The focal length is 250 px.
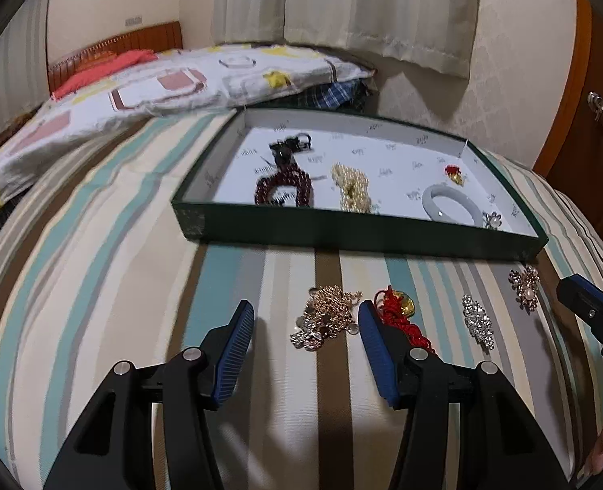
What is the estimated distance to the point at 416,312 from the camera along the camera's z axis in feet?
0.458

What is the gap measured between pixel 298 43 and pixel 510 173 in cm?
105.7

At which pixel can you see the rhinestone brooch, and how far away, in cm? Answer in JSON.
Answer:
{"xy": [478, 321], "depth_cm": 12.7}

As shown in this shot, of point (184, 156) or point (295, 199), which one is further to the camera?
point (184, 156)

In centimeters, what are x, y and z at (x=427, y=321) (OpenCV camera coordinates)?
(7.9, 4.8, 13.5)

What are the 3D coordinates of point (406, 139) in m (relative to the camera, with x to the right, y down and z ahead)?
(0.145, -0.147, 0.302)

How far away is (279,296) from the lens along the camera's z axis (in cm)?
14.3

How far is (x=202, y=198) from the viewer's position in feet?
0.615

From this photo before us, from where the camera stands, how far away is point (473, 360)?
115mm

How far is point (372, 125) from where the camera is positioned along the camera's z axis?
0.963 ft

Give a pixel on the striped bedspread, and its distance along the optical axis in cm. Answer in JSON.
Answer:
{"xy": [105, 267], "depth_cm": 14.2}

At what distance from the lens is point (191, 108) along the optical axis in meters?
0.475

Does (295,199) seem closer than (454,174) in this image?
Yes

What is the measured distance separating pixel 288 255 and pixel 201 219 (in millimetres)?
62

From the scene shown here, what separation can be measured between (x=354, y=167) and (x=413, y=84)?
794mm

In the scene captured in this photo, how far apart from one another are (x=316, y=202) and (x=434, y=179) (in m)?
0.157

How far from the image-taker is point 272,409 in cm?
9.9

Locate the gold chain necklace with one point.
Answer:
(331, 307)

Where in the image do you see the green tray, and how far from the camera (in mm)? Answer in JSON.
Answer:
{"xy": [347, 231], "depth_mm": 155}

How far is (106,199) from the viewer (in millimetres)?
193

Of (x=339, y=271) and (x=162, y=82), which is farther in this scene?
(x=162, y=82)
